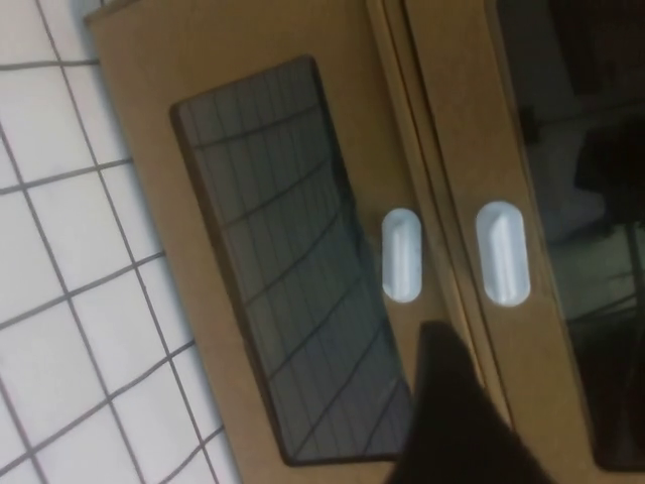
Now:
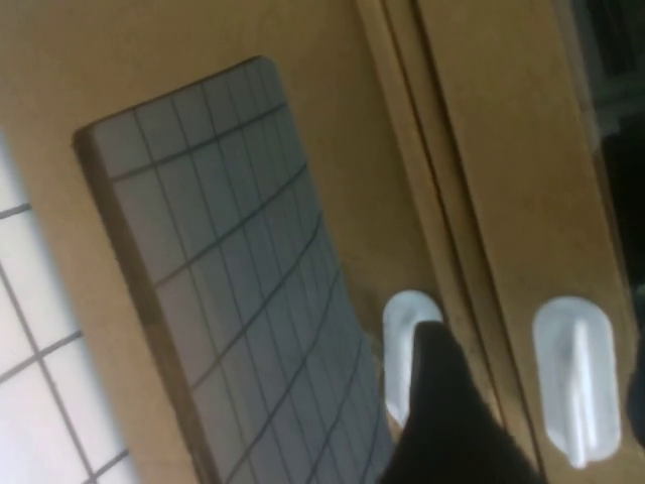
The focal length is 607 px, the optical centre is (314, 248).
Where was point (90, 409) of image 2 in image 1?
[163, 309]
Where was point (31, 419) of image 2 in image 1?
[125, 308]
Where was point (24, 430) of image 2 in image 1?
[121, 314]
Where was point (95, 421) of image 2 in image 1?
[166, 318]
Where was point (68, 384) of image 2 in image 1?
[148, 288]
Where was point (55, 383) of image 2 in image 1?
[140, 286]
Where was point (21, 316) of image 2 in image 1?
[118, 234]
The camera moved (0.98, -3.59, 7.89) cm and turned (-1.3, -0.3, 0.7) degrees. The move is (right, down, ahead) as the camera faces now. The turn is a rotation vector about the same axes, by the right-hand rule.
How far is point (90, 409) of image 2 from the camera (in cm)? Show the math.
Match in image 1: (163, 309)
Lens distortion: small
Corrected for the turn = (163, 309) rotated by (1.3, 0.3, -0.7) degrees = (167, 297)
Parallax in y = 297 − 409 = -112 px
Pixels from centre = 297 − 248 = 49 px
Depth = (focal length × move down − pixels from centre × move ahead) / parallax = (607 × (-3.59) − 49 × 7.89) / (-112) = (-2179.13 − 386.61) / (-112) = -2565.74 / (-112) = 22.9 cm
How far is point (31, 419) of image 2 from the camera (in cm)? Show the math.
Match in image 1: (125, 308)
Lens distortion: small
Corrected for the turn = (125, 308) rotated by (1.3, 0.3, -0.7) degrees = (130, 296)
Parallax in y = 296 − 419 = -123 px
Pixels from centre = 296 − 248 = 48 px
Depth = (focal length × move down − pixels from centre × move ahead) / parallax = (607 × (-3.59) − 48 × 7.89) / (-123) = (-2179.13 − 378.72) / (-123) = -2557.85 / (-123) = 20.8 cm
